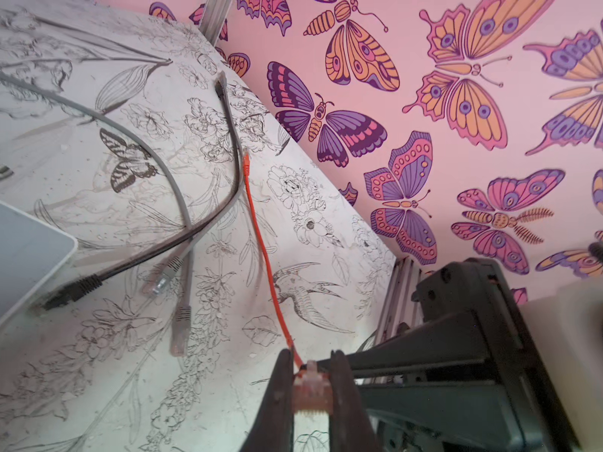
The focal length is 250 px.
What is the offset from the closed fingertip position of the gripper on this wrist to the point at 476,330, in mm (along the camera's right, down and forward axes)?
(76, -5, 17)

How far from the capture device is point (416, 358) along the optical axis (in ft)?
0.361

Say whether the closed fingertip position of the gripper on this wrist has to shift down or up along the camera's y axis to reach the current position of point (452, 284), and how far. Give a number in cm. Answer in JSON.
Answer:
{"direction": "up", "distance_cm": 2.1}

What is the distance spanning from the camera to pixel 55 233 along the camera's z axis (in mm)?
220

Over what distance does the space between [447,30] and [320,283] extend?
46.8 centimetres

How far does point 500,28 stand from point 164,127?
1.828ft

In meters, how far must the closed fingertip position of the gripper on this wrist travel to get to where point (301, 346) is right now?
0.252

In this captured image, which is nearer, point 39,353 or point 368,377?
point 368,377

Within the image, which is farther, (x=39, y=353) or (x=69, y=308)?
(x=69, y=308)

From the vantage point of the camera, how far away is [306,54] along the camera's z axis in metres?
0.561

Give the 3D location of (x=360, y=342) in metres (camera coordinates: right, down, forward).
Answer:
(0.091, 0.167, 0.391)

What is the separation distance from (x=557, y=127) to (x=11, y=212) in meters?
0.715

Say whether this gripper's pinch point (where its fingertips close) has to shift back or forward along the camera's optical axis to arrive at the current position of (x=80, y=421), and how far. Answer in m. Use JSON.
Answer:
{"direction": "forward", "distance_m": 0.096}

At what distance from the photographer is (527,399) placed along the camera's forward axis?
0.318 feet

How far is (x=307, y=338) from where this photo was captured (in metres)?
0.339

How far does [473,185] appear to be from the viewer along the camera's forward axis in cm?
50.8

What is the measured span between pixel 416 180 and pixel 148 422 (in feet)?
1.856

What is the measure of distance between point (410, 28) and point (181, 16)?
1.618 feet

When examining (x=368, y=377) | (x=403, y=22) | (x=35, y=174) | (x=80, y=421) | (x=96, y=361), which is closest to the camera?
(x=368, y=377)

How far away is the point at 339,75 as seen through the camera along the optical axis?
0.545 m

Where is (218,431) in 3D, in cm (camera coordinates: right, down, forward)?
(-7.4, 17.2, 23.4)

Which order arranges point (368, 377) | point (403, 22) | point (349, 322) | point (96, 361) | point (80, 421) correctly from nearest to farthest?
point (368, 377)
point (80, 421)
point (96, 361)
point (349, 322)
point (403, 22)

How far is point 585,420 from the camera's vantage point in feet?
0.294

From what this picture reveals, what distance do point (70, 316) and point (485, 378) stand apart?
0.289 meters

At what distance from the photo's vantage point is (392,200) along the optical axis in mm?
599

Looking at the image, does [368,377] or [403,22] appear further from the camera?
[403,22]

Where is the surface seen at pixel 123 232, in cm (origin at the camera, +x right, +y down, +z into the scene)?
(-18.6, 0.6, 27.4)
